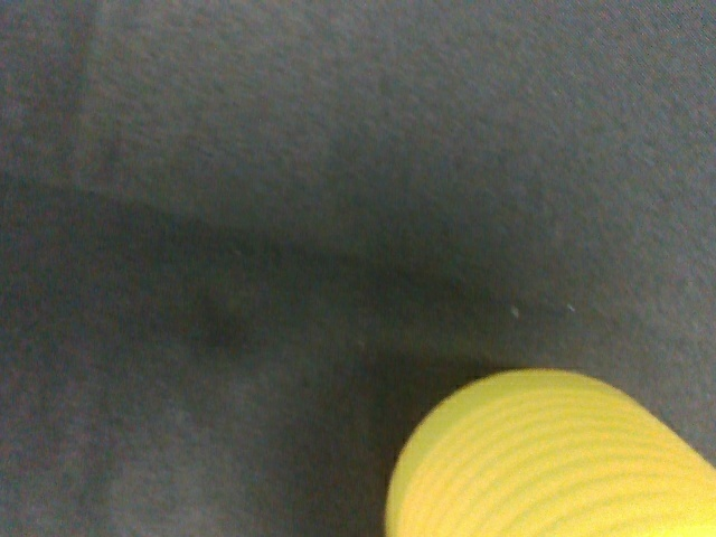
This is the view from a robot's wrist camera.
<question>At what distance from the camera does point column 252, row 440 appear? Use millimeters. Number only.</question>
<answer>170</answer>
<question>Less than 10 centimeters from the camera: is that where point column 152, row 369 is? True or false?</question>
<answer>False.</answer>
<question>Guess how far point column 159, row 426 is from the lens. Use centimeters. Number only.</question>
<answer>17.0</answer>
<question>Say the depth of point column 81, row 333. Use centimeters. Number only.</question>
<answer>17.0</answer>
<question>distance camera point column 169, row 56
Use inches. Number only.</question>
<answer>6.7</answer>
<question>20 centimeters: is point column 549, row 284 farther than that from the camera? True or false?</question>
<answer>False.</answer>
